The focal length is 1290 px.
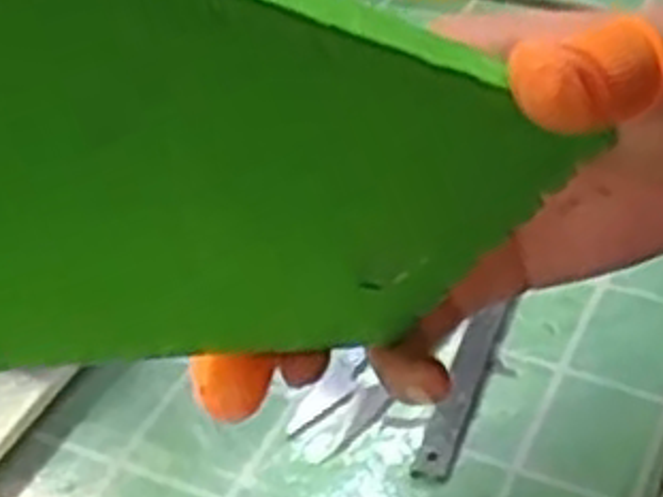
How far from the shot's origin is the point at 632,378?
0.43 metres

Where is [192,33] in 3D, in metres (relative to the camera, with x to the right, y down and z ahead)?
(-0.018, -0.028, 0.175)

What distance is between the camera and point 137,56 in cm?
17.2

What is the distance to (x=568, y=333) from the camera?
0.45 m

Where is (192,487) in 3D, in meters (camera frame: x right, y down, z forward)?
(-0.042, 0.073, 0.401)

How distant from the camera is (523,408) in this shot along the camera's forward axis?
1.395 ft

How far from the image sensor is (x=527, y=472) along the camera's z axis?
405mm

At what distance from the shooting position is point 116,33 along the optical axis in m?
0.17

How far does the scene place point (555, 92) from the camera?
0.801ft

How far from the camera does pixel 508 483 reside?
40.1 cm

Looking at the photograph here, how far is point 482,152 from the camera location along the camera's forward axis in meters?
0.27

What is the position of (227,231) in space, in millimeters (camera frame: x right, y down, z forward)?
(-18, -3, 227)
